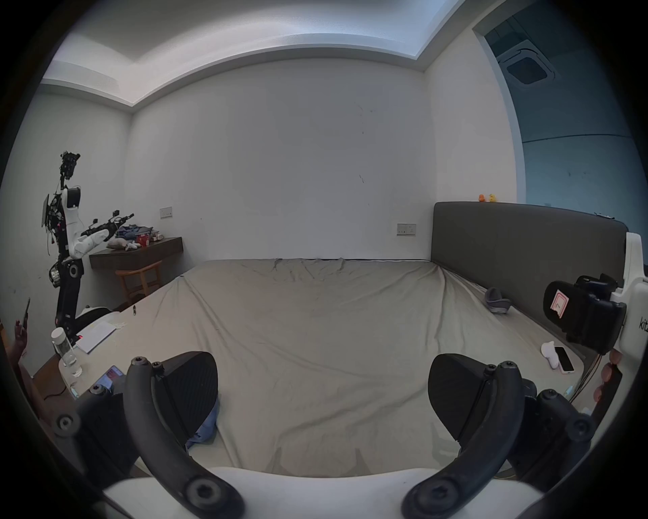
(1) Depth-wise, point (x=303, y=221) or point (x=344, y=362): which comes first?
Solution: Point (x=344, y=362) is in front.
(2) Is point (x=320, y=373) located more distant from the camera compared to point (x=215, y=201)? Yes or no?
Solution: no
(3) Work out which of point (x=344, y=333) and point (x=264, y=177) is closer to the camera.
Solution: Point (x=344, y=333) is in front.
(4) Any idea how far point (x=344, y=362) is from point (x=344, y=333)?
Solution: Just about 0.14 m.
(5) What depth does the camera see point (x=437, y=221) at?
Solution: Around 1.37 m.
